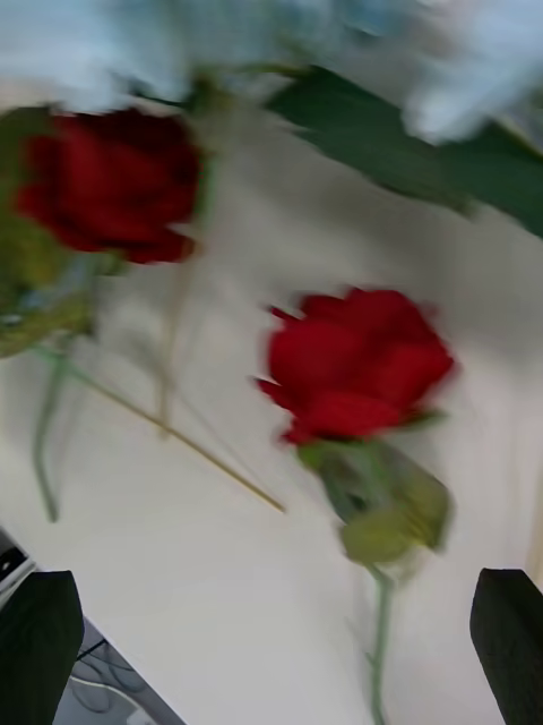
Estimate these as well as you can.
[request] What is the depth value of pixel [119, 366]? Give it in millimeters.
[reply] Somewhere near 293mm.
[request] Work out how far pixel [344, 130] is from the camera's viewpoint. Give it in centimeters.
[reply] 19.8cm or so.
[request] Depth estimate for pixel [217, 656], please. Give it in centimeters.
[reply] That's 30.6cm.
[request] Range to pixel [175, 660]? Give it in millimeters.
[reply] It's roughly 325mm from the lens.
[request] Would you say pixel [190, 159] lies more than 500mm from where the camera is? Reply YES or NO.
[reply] NO
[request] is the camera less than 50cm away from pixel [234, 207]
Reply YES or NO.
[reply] YES
